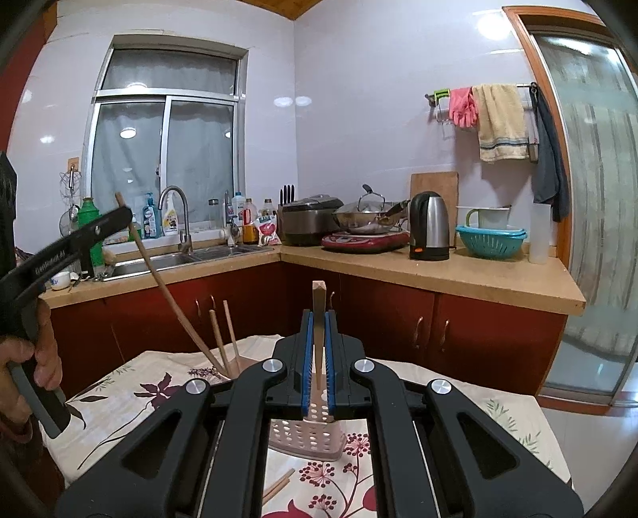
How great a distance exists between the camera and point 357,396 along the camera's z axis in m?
0.068

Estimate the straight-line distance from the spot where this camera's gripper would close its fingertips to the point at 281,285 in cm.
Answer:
103.5

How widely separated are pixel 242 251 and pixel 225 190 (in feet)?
2.277

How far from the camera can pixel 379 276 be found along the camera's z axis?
723mm

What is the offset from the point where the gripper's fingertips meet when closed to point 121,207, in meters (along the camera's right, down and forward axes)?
(-0.167, -0.077, 0.023)

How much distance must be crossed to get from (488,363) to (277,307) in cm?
91.2

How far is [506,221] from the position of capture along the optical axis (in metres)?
0.728

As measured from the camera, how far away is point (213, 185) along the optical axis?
1.549m

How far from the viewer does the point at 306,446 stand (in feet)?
0.942

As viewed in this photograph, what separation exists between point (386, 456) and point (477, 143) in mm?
1225

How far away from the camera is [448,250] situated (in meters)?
0.773

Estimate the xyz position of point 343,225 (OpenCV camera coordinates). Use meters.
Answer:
(0.105, -0.139, 1.073)

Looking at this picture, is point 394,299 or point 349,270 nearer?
point 394,299

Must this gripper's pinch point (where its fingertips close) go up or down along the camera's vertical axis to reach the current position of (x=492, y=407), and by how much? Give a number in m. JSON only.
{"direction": "down", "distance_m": 0.260}

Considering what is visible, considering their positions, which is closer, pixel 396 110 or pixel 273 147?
pixel 396 110

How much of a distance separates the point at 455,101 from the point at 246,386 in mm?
1192

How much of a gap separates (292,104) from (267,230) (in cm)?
114.6

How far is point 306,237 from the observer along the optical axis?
1.190 meters

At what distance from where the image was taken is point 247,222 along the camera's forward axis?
139.1 centimetres

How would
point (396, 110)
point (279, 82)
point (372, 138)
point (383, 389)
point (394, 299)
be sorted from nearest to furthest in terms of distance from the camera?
point (383, 389)
point (394, 299)
point (396, 110)
point (372, 138)
point (279, 82)

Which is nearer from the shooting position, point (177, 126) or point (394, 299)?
point (394, 299)

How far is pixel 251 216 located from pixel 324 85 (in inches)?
43.12

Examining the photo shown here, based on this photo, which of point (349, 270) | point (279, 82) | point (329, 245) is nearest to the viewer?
point (349, 270)

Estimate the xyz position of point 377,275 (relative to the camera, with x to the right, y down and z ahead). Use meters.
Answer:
(0.174, 0.057, 0.728)

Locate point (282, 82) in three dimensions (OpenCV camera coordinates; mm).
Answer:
(-295, -1412, 1612)

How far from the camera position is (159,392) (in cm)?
41.0

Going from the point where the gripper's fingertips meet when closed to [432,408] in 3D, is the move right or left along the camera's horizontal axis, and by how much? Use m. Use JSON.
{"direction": "right", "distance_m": 0.032}
